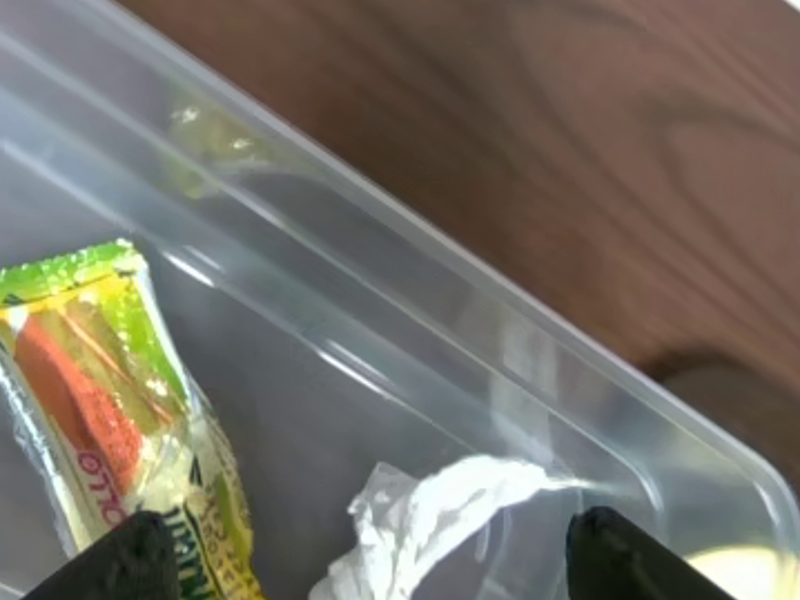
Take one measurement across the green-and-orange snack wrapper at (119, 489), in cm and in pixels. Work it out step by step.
True size ≈ 4.7 cm
Edge pixels: (55, 519), (226, 441)
Size in pixels = sqrt((226 - 55)^2 + (519 - 441)^2) = 188 px
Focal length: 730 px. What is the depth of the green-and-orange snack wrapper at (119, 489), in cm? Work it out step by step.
Distance from the camera = focal length * true size / size in pixels = 730 * 4.7 / 188 = 18.2 cm
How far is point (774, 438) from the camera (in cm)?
27.9
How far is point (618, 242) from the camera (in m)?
0.280
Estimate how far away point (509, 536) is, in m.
0.239
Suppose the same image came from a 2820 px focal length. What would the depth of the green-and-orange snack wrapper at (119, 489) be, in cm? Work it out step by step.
Distance from the camera = focal length * true size / size in pixels = 2820 * 4.7 / 188 = 70.5 cm
